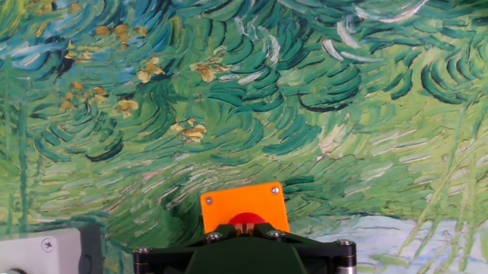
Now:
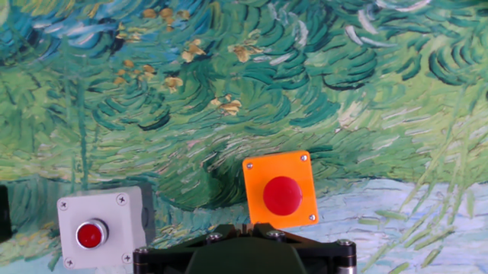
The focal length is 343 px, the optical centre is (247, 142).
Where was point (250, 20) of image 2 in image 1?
[215, 35]
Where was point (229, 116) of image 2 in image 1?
[192, 144]
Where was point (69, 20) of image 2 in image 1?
[13, 39]
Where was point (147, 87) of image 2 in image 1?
[97, 112]
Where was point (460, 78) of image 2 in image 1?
[460, 96]
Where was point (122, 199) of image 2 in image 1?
[49, 245]
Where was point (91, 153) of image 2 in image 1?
[32, 189]
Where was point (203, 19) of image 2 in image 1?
[162, 35]
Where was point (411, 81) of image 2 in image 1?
[402, 100]
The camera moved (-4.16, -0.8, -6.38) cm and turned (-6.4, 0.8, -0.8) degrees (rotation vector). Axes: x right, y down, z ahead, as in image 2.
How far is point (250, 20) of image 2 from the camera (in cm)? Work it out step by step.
Match in image 1: (215, 35)
Lens distortion: small
Without the rotation = (215, 35) rotated by (6.4, -0.8, 0.8) degrees = (211, -9)
Shift in x = 211 - 250 = -39 px
Pixels from centre = 211 - 247 = -36 px
Depth = (focal length · move right - pixels from centre · move ahead) / shift = (343 · (-4.16) - (-36) · (-6.38)) / (-39) = (-1426.88 - 229.68) / (-39) = -1656.56 / (-39) = 42.5 cm
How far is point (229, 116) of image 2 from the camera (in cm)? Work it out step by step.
Match in image 1: (192, 144)
Lens distortion: small
Without the rotation = (192, 144) rotated by (6.4, -0.8, 0.8) degrees = (187, 105)
Shift in x = 187 - 229 = -42 px
Pixels from centre = 187 - 247 = -60 px
Depth = (focal length · move right - pixels from centre · move ahead) / shift = (343 · (-4.16) - (-60) · (-6.38)) / (-42) = (-1426.88 - 382.8) / (-42) = -1809.68 / (-42) = 43.1 cm
